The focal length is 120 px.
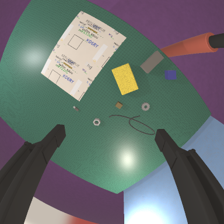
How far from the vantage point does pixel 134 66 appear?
0.388 meters

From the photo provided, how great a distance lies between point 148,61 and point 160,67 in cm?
6.4

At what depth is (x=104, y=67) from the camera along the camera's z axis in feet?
1.294

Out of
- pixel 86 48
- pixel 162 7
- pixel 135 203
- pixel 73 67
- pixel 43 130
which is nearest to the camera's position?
pixel 86 48

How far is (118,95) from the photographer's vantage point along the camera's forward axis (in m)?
0.429

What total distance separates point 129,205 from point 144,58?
0.829 m

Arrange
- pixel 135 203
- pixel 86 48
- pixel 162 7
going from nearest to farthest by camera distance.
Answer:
pixel 86 48, pixel 135 203, pixel 162 7

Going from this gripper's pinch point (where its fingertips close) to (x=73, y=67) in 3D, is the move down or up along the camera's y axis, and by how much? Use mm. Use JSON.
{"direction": "up", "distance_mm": 190}

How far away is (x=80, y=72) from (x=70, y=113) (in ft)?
0.572

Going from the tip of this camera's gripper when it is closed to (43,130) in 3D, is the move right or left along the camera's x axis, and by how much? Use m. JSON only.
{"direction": "left", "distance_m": 0.337}

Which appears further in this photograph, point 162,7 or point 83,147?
point 162,7

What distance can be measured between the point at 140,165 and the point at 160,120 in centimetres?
26.8

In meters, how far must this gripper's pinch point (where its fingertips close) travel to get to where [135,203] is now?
0.718

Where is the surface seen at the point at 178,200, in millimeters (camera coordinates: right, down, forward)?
(309, 413, 367)

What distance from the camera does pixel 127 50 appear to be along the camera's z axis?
36.8 cm

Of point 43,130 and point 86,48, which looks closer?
point 86,48

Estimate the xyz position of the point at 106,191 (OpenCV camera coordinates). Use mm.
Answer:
(-103, 1585, 1973)

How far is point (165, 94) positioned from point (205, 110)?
246mm

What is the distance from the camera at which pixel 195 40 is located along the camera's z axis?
1.212 feet

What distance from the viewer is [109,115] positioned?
1.508ft

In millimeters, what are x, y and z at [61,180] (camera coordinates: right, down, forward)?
(-1029, 1391, 1939)

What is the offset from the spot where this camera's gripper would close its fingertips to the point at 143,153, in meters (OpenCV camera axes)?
(0.154, 0.173, 0.393)

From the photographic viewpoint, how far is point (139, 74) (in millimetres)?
398

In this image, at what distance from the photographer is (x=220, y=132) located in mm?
389

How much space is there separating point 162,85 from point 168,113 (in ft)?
0.409

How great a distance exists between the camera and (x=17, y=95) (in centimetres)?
44.3
